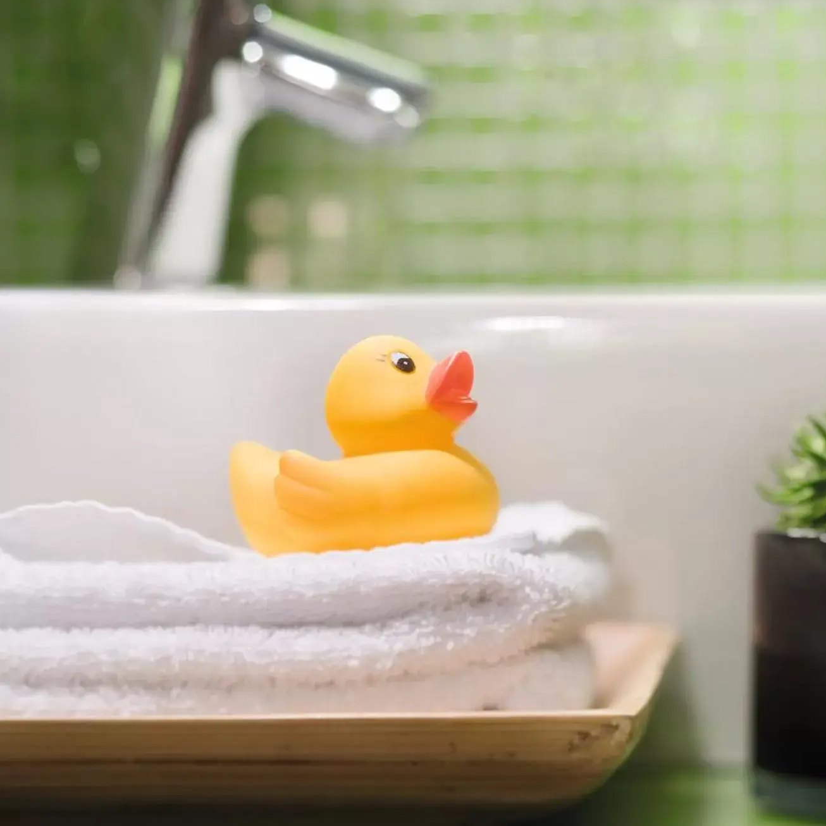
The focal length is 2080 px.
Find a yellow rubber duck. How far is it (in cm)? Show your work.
Position in the image: (376, 460)
Edges: (241, 529), (474, 405)
Apparent size = sqrt((474 - 241)**2 + (529 - 405)**2) = 264 px
Physical size ~ 8.4 cm
Depth = focal length * physical size / apparent size = 2080 * 8.4 / 264 = 66.2 cm
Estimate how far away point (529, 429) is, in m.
0.776
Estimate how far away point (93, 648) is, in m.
0.618
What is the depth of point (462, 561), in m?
0.617
